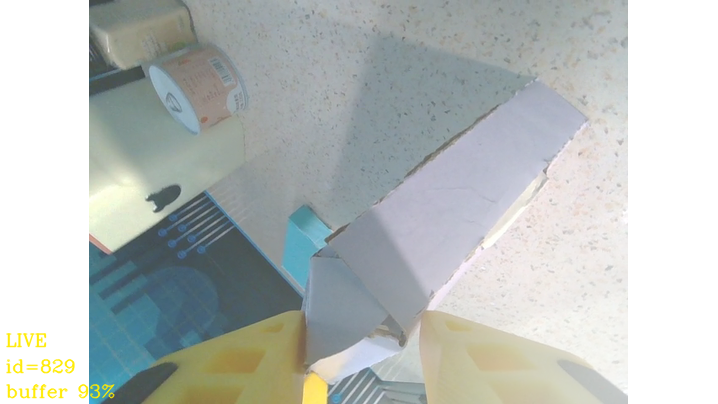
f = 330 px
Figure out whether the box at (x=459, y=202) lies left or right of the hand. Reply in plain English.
Confirmed: right.

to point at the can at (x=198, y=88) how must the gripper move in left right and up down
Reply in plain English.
15.7 centimeters left and 3.4 centimeters up should do it.

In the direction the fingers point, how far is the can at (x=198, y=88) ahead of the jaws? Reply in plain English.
That'd be 26.2 centimeters.

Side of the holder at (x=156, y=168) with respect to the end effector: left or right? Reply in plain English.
I'm going with left.

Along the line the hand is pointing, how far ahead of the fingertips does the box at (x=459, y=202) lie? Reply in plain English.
The box at (x=459, y=202) is 2.7 centimeters ahead.

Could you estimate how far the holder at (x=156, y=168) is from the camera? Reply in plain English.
Its depth is about 35.0 centimeters.

